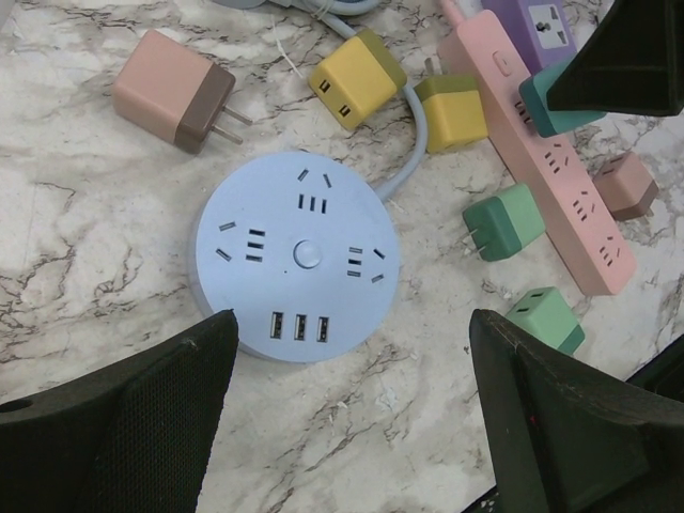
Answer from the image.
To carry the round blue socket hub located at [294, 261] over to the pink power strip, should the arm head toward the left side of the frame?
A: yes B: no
B
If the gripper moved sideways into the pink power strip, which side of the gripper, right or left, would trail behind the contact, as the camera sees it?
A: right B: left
B
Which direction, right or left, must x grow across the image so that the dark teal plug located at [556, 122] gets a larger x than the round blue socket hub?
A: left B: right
B
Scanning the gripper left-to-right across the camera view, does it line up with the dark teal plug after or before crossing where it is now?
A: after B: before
A
